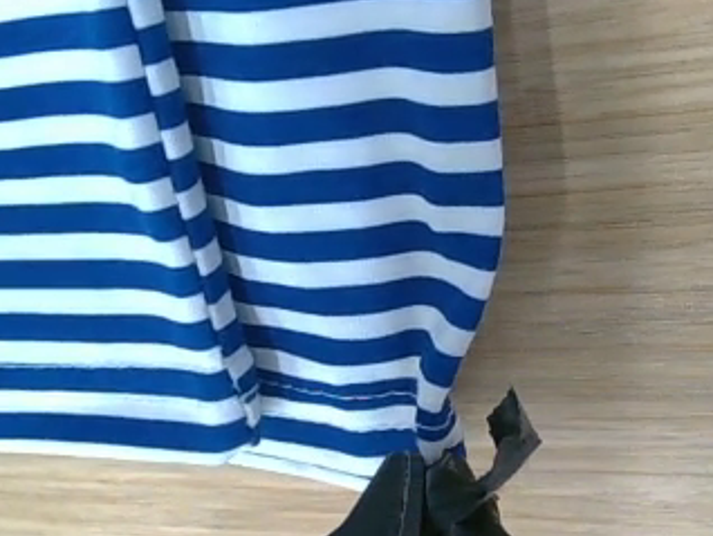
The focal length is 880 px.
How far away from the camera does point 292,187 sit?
139 millimetres

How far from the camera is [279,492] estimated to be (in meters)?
0.189

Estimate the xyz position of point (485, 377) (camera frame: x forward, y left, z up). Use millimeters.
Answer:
(159, -24, -20)

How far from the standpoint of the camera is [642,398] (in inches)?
5.88

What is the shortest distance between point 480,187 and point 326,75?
0.027m

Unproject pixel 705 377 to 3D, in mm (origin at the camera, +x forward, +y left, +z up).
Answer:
(144, -59, -18)

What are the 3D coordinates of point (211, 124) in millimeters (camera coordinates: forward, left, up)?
(140, 22, 22)

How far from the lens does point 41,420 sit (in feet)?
0.596

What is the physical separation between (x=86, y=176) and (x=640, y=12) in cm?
9.1

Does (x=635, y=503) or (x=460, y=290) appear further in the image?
(x=635, y=503)

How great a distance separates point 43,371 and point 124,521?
0.054 m

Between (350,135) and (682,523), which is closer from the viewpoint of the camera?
(350,135)

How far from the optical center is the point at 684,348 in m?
0.143

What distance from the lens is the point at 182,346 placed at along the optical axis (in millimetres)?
158

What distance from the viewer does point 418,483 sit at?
12.4cm

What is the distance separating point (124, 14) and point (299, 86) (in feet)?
0.092

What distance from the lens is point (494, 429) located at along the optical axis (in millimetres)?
152

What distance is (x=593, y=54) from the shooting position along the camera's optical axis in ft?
0.426

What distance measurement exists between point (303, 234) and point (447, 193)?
0.024 meters

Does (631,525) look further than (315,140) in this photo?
Yes

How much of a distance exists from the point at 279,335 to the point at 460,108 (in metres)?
0.052
